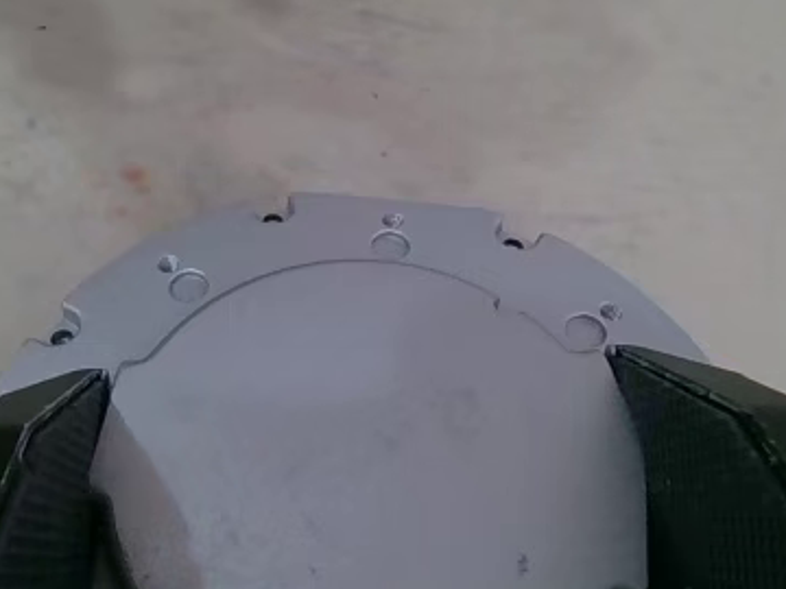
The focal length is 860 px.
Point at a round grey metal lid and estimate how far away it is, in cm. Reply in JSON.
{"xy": [370, 476], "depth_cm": 9.3}
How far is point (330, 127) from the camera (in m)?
0.18
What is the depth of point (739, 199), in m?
0.18
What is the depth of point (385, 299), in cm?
10.7
